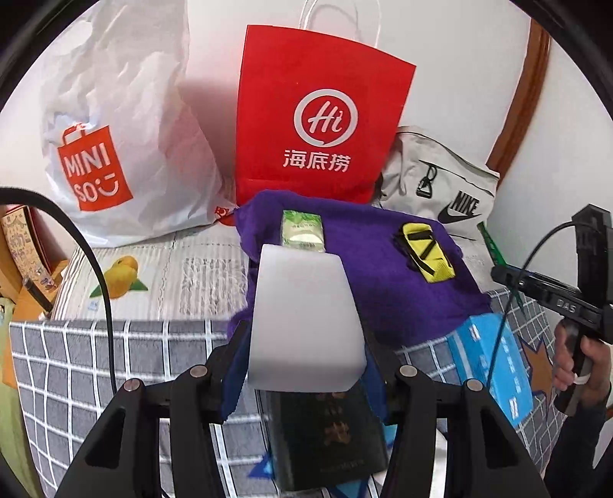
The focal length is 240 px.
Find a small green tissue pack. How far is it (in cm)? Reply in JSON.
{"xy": [303, 232], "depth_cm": 28.6}
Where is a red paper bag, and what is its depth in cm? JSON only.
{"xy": [318, 134], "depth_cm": 27.6}
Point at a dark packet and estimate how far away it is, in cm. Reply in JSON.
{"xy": [330, 437], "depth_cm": 12.4}
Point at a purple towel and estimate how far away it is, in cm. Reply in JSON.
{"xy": [368, 276], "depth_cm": 29.9}
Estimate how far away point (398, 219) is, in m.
0.363
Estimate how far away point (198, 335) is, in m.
0.197
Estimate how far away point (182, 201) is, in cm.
24.8
